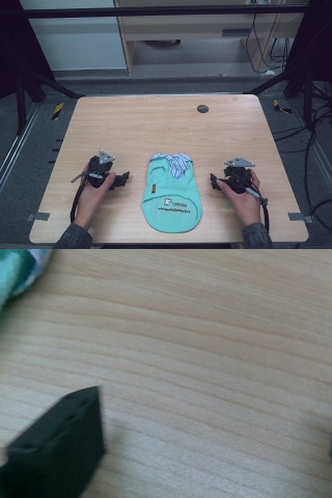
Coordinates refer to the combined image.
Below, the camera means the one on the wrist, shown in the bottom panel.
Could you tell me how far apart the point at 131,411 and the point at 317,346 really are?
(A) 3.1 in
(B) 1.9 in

(A) 3.1 in

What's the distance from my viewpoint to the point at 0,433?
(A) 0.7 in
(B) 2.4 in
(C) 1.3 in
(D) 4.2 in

(D) 4.2 in

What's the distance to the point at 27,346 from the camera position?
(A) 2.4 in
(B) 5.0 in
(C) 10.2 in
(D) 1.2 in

(B) 5.0 in

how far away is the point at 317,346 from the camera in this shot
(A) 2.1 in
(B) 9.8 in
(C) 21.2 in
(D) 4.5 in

(D) 4.5 in

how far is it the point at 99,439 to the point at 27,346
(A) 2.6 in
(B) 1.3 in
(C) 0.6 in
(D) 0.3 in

(A) 2.6 in

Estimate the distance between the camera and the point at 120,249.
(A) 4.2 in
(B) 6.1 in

(B) 6.1 in

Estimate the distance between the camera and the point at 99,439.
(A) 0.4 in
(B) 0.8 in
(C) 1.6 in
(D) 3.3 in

(D) 3.3 in

